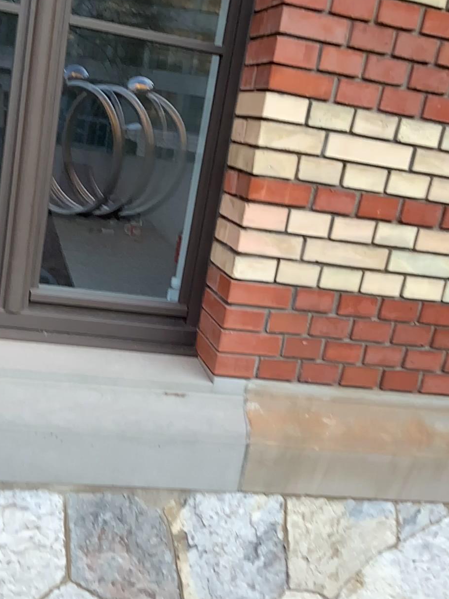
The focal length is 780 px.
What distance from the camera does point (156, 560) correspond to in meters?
2.20

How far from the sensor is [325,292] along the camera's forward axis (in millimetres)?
2225

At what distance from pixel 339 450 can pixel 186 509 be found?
48 cm

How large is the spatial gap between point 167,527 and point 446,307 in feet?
3.40

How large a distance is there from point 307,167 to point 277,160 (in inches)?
3.2

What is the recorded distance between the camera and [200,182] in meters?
2.30

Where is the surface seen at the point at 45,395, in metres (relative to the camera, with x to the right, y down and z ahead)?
(-0.47, 0.25, 2.03)

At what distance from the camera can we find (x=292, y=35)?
6.62ft

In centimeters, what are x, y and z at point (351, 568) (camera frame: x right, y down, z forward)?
(38, 81, 238)

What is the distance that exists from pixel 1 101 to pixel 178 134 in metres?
0.71

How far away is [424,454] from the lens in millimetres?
2358

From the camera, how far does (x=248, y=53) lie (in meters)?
2.17

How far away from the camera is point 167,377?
86.8 inches

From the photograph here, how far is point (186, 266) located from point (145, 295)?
0.16 m

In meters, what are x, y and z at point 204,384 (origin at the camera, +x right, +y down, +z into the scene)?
(-0.06, 0.24, 2.21)

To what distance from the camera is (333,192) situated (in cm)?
215

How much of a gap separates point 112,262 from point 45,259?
0.23 metres

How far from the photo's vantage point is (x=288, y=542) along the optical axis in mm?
2295
